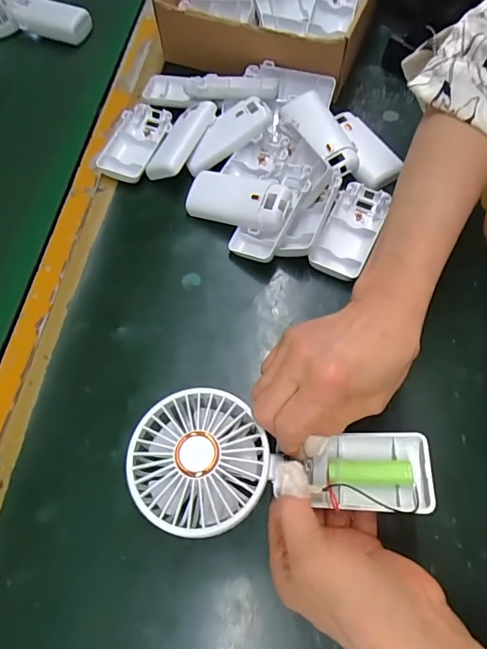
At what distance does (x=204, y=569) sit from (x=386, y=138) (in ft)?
1.340

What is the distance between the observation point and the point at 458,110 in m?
0.254

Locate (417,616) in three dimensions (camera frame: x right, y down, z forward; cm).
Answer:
(8.0, 13.4, 19.1)

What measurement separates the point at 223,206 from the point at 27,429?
237 mm

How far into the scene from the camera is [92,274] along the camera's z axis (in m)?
0.359

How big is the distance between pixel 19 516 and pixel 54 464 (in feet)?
0.125

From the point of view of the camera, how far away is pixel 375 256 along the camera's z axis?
275 millimetres

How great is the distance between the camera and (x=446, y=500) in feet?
0.914

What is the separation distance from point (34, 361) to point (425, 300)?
0.947ft

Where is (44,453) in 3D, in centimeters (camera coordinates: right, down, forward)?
(-14.4, 9.3, 29.9)

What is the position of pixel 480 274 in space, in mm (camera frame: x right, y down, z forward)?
(201, -42, 350)

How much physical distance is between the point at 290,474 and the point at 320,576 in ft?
0.165

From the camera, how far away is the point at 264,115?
38.5 cm

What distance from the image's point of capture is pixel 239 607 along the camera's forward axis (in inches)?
10.16

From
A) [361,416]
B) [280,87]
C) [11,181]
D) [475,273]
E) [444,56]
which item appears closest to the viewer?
[361,416]

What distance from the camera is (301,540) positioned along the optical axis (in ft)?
0.683

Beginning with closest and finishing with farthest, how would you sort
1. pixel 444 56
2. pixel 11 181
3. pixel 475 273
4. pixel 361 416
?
pixel 361 416
pixel 444 56
pixel 475 273
pixel 11 181

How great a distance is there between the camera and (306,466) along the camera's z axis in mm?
257

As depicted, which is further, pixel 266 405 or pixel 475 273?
pixel 475 273

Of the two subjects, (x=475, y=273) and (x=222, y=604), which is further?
(x=475, y=273)

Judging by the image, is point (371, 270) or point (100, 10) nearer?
point (371, 270)

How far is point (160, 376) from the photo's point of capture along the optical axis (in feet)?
1.048

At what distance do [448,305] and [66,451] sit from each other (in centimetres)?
31.8
